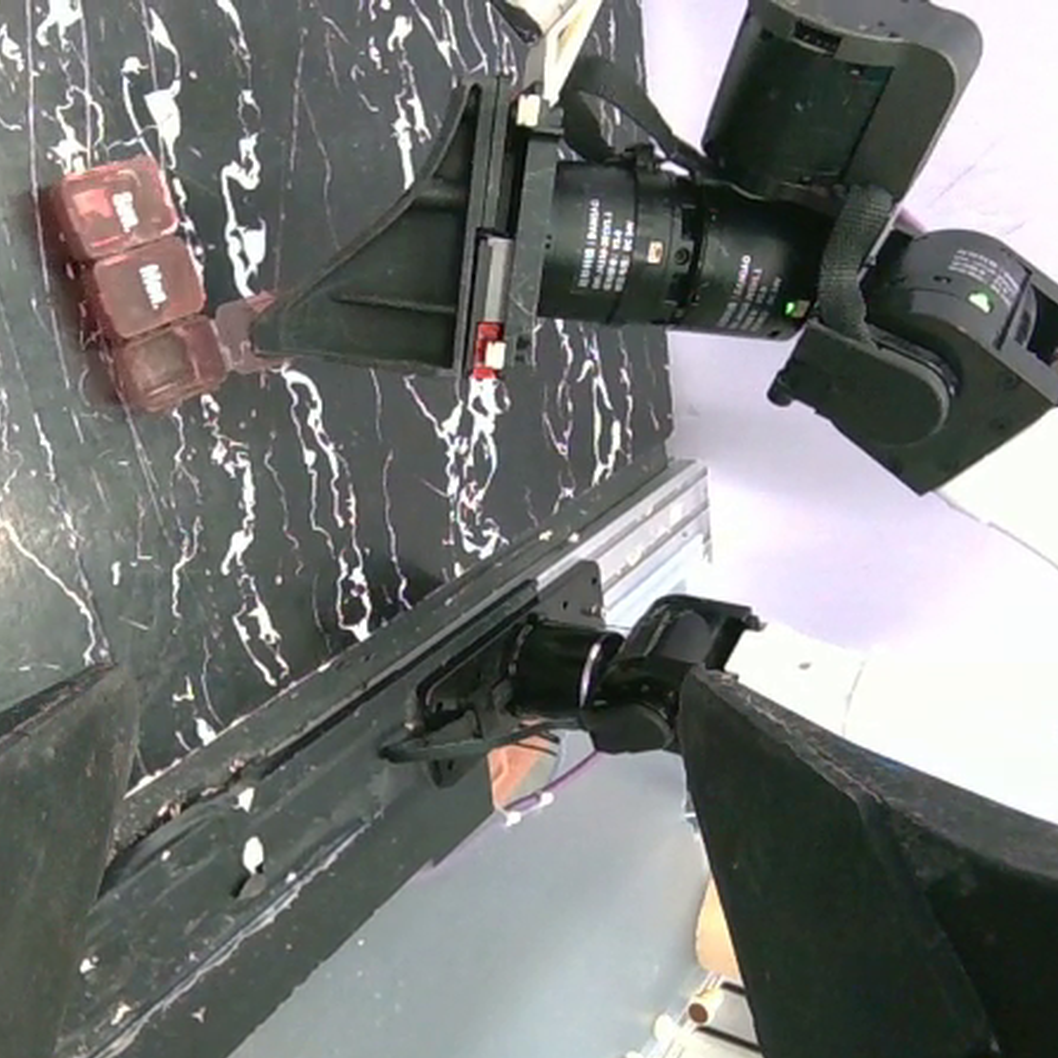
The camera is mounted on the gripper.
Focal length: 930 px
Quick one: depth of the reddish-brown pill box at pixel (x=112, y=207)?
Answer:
From the lens, the reddish-brown pill box at pixel (x=112, y=207) is about 32.3 centimeters away.
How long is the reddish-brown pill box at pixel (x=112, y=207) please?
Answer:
The length of the reddish-brown pill box at pixel (x=112, y=207) is about 4.2 centimeters.
